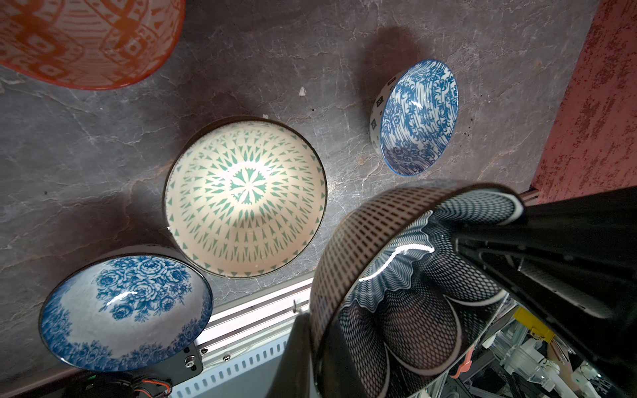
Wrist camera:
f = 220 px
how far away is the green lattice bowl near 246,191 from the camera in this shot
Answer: approx. 209 mm
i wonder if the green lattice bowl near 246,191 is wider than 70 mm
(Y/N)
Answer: Y
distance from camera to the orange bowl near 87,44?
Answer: approx. 152 mm
